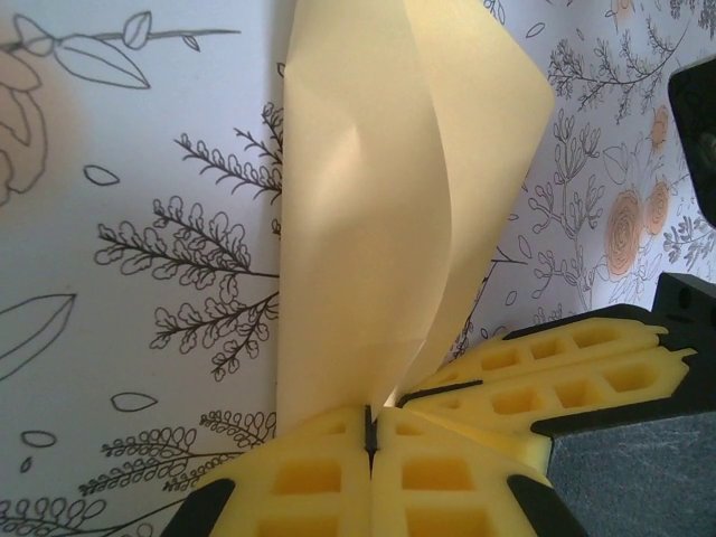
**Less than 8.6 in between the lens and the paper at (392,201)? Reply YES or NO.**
YES

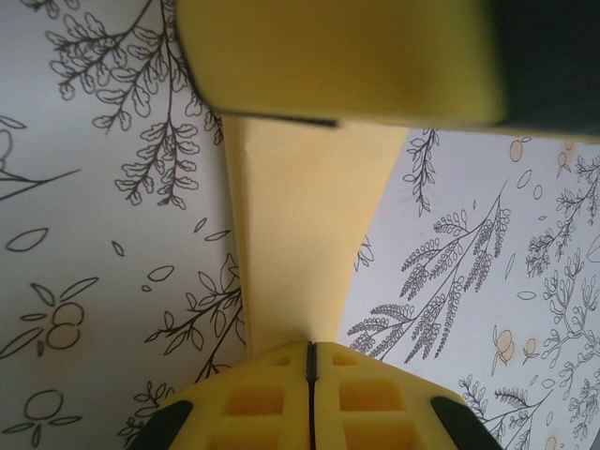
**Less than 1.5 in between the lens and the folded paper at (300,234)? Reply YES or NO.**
NO

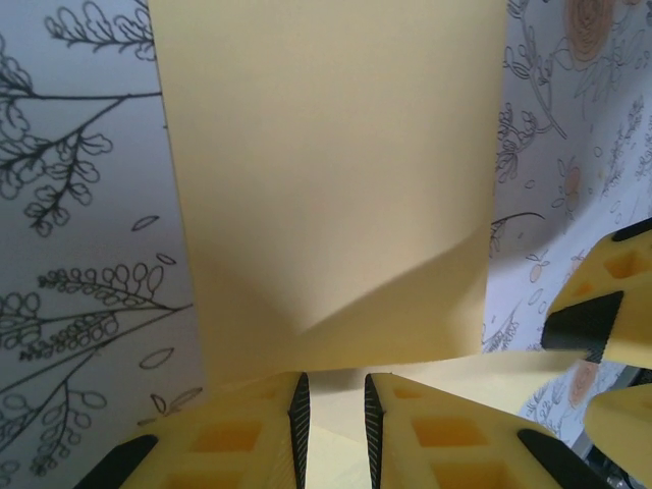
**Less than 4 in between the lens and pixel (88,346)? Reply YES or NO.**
YES

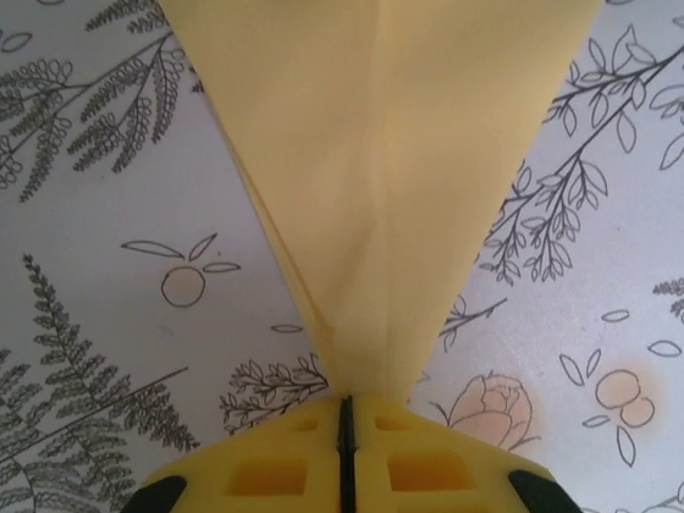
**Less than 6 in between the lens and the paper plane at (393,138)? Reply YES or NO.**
YES

